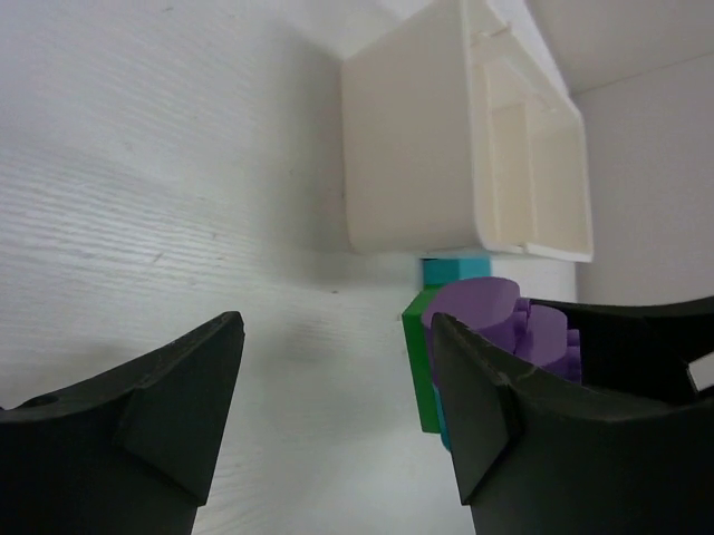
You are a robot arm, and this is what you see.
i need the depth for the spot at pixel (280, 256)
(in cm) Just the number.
23.1
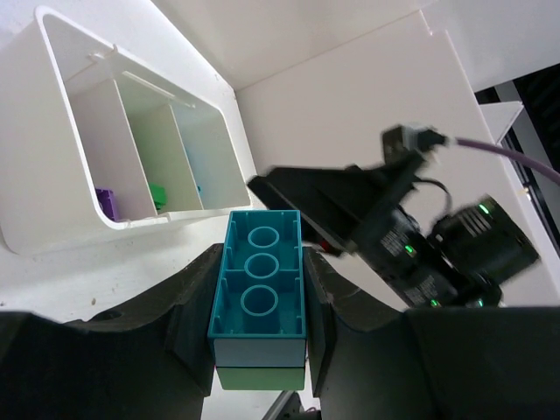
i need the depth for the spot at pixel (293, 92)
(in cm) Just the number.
90.0
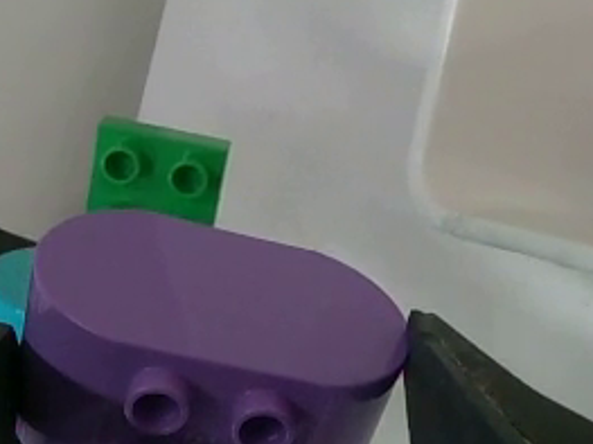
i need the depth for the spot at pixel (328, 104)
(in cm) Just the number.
42.8
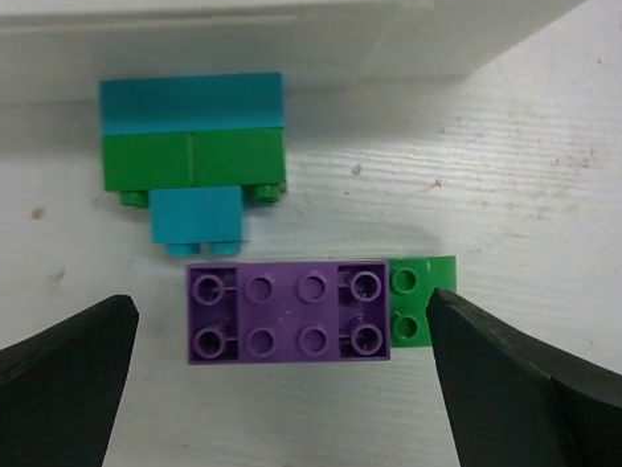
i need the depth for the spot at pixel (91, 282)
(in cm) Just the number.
20.8
